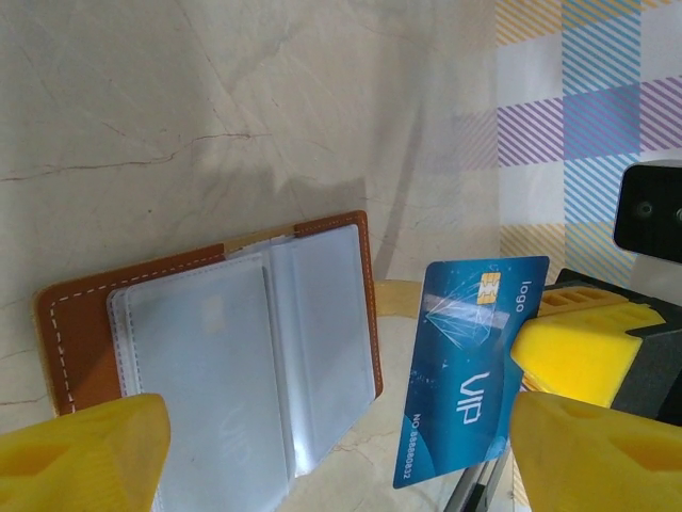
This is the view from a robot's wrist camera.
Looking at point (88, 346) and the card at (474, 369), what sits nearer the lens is point (88, 346).
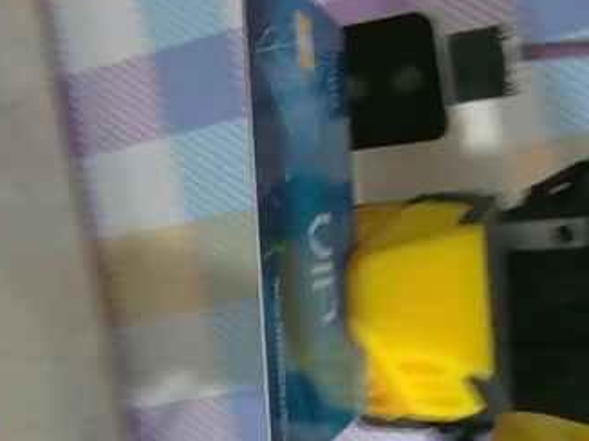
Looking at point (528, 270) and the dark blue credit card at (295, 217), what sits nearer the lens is the dark blue credit card at (295, 217).
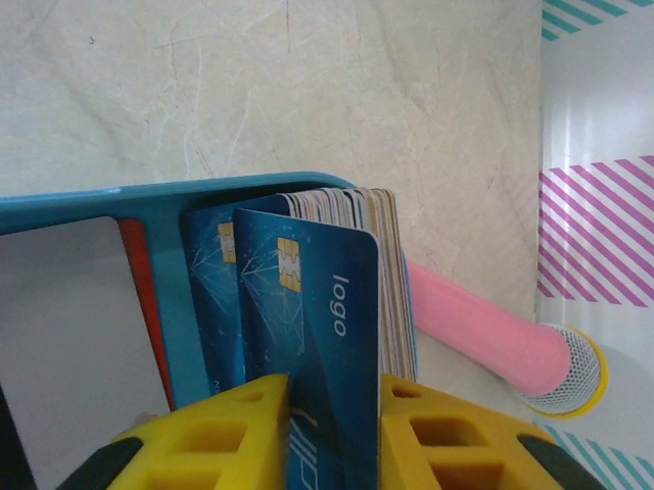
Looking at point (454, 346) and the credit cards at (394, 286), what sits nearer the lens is the credit cards at (394, 286).
